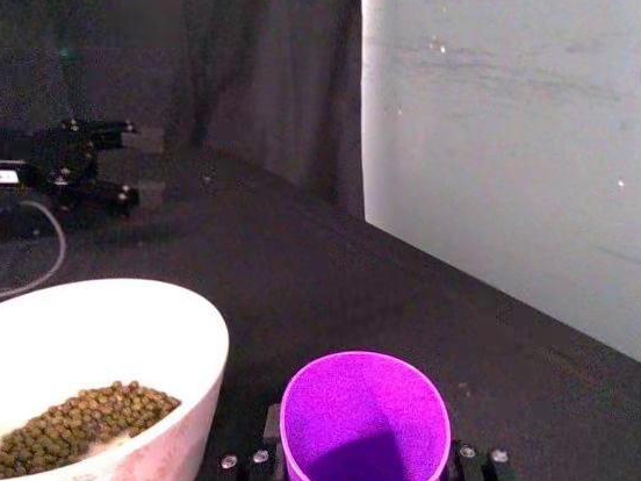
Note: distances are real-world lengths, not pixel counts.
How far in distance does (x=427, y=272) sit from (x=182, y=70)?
58.7 centimetres

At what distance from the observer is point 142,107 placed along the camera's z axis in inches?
30.76

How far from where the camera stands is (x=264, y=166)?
91.7 centimetres

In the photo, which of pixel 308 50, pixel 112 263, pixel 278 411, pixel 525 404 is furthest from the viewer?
pixel 308 50

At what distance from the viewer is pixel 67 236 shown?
496mm

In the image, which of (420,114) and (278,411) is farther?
(420,114)

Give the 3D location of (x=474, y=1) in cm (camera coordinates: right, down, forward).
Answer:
(22.8, -35.3, 67.6)

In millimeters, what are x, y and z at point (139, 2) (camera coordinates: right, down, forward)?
(-280, -368, 718)

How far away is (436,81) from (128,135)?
544 mm

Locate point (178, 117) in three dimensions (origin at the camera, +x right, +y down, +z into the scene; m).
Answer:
(-0.251, -0.217, 0.818)

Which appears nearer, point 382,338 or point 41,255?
point 382,338

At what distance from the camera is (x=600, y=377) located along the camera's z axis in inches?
12.02

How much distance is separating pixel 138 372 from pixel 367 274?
22.6cm

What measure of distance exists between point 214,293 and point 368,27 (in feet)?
2.19

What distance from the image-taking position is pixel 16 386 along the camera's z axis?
23.1 cm

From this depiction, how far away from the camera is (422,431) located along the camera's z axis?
15.1 centimetres

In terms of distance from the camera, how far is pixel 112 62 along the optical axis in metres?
0.73

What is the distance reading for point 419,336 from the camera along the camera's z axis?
1.144 ft

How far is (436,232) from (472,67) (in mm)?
289

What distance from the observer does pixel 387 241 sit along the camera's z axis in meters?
0.49

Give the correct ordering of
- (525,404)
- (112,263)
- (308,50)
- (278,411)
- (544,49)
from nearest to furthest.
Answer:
(278,411) < (525,404) < (112,263) < (544,49) < (308,50)

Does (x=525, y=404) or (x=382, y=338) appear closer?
(x=525, y=404)

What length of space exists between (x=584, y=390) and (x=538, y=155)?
1.429ft
